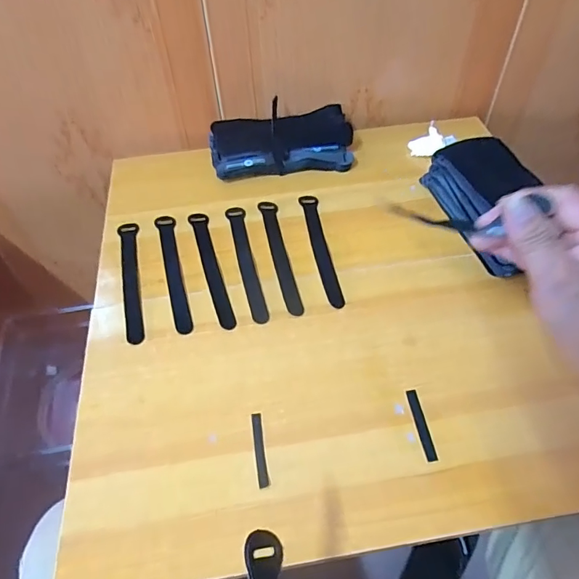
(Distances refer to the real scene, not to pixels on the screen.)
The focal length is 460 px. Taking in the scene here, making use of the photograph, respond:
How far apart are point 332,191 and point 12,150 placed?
50.9 centimetres

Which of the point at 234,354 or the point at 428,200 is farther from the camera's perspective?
the point at 428,200

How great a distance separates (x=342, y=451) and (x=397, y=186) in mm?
403

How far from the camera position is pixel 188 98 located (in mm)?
706

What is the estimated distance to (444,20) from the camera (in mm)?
661

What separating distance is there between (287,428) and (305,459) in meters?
0.04

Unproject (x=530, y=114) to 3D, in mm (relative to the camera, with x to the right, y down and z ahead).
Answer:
(411, -299, 791)

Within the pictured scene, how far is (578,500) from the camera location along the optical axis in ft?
1.31

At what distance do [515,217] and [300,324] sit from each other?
266 mm

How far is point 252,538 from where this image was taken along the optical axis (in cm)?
28.5

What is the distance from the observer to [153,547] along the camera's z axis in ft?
1.27

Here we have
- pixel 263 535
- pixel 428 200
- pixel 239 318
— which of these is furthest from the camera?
pixel 428 200

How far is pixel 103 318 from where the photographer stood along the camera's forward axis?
534 mm

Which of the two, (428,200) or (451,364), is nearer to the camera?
(451,364)

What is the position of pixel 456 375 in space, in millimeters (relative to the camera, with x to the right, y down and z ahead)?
(170, 87, 472)

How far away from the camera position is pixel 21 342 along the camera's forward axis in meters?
0.95

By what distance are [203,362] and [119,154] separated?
0.43 m

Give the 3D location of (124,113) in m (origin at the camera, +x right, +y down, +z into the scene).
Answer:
(-0.253, -0.271, 0.713)

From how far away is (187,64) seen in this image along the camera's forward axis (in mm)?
666

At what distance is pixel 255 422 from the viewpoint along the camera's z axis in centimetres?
45.4

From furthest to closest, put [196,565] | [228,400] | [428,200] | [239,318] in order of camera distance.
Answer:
[428,200] > [239,318] > [228,400] > [196,565]

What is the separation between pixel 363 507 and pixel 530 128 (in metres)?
0.72

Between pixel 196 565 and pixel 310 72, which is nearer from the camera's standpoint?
pixel 196 565
